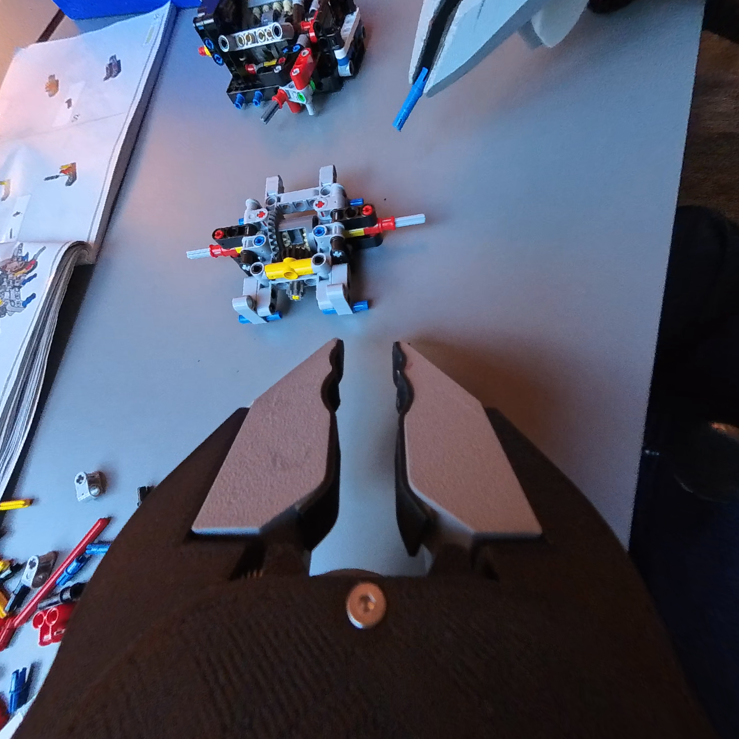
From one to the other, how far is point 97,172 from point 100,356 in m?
0.155

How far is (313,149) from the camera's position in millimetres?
216

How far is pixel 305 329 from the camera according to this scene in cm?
17.8

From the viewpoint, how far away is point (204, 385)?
183mm

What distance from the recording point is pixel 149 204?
0.240 meters

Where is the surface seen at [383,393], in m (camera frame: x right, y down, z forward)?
(0.006, 0.012, 0.158)

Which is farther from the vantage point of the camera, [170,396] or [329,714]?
[170,396]

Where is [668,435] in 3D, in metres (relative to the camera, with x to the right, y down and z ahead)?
(0.153, 0.034, 0.168)

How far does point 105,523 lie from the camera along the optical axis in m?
0.170

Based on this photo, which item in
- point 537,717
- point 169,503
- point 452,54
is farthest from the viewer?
point 452,54

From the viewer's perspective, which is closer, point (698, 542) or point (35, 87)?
point (698, 542)

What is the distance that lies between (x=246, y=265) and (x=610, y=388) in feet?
0.575

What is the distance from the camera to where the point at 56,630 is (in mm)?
154

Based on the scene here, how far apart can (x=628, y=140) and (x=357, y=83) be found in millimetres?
167

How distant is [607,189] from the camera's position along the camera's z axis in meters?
0.160

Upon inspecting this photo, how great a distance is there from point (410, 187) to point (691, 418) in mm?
195

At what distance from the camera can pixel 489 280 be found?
0.161 m

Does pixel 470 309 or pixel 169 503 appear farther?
pixel 470 309

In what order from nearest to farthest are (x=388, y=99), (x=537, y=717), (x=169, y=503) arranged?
1. (x=537, y=717)
2. (x=169, y=503)
3. (x=388, y=99)

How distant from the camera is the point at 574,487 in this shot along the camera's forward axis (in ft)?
0.234

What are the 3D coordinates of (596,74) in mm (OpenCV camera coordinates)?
(122, -159, 181)

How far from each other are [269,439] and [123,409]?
0.159 m

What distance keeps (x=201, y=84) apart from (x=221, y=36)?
0.071 meters
